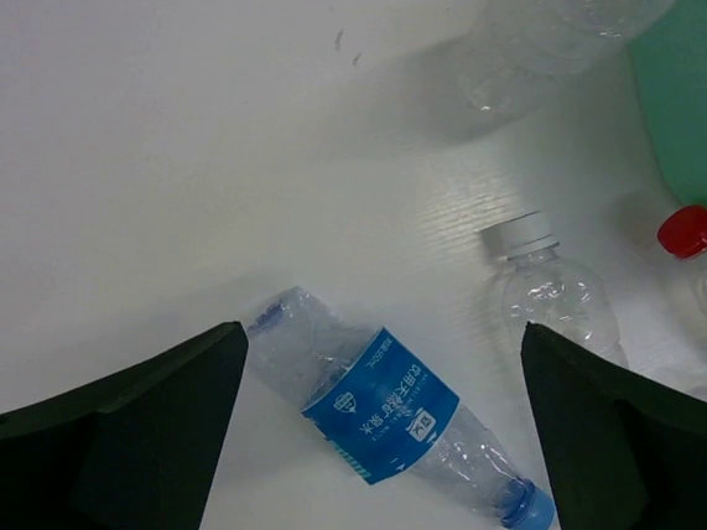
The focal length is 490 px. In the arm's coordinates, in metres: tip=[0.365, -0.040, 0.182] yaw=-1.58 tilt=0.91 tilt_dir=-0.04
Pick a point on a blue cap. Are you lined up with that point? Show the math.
Blue cap: pixel (533, 509)
Where the gripper would land if it went straight down: (379, 311)
Offset right in the image ≈ 0.093 m
Offset up in the image ≈ -0.121 m
Image right, in the arm's axes = (cos(yaw), sin(yaw)) = (cos(-1.58), sin(-1.58)) = (-0.009, -1.000)
Image up, in the arm's axes = (-sin(yaw), cos(yaw)) = (1.000, -0.009)
Move = offset right × image right + offset up × image up = 0.093 × (-0.009, -1.000) + (-0.121) × (1.000, -0.009) = (-0.122, -0.092) m
Target = tip + move = (0.365, -0.040) + (-0.122, -0.092) = (0.243, -0.132) m
Length of the move = √((-0.122)² + (-0.092)²) = 0.153 m
Lined up (within 0.02 m)? 0.153 ≥ 0.02, so no
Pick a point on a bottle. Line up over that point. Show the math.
Bottle: pixel (391, 419)
Where the gripper would land if it went straight down: (379, 311)
Offset right in the image ≈ 0.007 m
Offset up in the image ≈ -0.057 m
Image right, in the arm's axes = (cos(yaw), sin(yaw)) = (cos(-1.58), sin(-1.58)) = (-0.009, -1.000)
Image up, in the arm's axes = (-sin(yaw), cos(yaw)) = (1.000, -0.009)
Move = offset right × image right + offset up × image up = 0.007 × (-0.009, -1.000) + (-0.057) × (1.000, -0.009) = (-0.057, -0.006) m
Target = tip + move = (0.365, -0.040) + (-0.057, -0.006) = (0.308, -0.046) m
Length of the move = √((-0.057)² + (-0.006)²) = 0.057 m
Lined up to begin with (within 0.02 m)? 0.057 ≥ 0.02, so no
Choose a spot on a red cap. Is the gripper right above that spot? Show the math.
Red cap: pixel (686, 235)
Where the gripper would land if it went straight down: (379, 311)
Offset right in the image ≈ 0.187 m
Offset up in the image ≈ 0.046 m
Image right, in the arm's axes = (cos(yaw), sin(yaw)) = (cos(-1.58), sin(-1.58)) = (-0.009, -1.000)
Image up, in the arm's axes = (-sin(yaw), cos(yaw)) = (1.000, -0.009)
Move = offset right × image right + offset up × image up = 0.187 × (-0.009, -1.000) + 0.046 × (1.000, -0.009) = (0.044, -0.187) m
Target = tip + move = (0.365, -0.040) + (0.044, -0.187) = (0.409, -0.227) m
Length of the move = √(0.044² + (-0.187)²) = 0.192 m
Lined up (within 0.02 m)? 0.192 ≥ 0.02, so no
